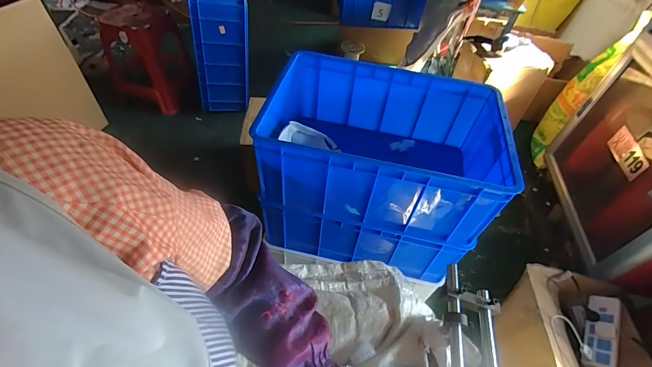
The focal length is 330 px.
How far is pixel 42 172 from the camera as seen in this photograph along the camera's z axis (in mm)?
204

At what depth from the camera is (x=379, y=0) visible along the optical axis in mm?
2168

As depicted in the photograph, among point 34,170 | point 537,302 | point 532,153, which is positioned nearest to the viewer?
point 34,170

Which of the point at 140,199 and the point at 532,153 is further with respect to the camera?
the point at 532,153

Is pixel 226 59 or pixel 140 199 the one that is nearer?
pixel 140 199

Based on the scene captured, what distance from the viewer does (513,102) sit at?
1652mm

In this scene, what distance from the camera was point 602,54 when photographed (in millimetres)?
1569

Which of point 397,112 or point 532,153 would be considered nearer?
point 397,112

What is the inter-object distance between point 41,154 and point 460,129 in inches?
42.82

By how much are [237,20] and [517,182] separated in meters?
1.464

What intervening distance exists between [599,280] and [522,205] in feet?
1.860

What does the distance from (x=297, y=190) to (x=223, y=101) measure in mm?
1294

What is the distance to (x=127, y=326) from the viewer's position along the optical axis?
0.192 m

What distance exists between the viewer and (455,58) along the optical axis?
6.275 feet

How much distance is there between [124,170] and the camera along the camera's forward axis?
0.247m

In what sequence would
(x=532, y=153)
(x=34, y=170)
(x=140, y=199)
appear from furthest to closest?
1. (x=532, y=153)
2. (x=140, y=199)
3. (x=34, y=170)

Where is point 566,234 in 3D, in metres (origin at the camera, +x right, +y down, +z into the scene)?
(1.059, 0.224, 1.443)

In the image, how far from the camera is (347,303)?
1.954ft

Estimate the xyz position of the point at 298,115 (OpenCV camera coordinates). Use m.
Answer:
(-0.097, -0.242, 1.169)

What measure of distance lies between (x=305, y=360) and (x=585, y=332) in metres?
1.142

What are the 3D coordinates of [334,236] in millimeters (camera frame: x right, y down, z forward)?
(27, 164, 1019)

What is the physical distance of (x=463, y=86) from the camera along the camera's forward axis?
966 mm

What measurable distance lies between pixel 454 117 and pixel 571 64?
70.65 inches
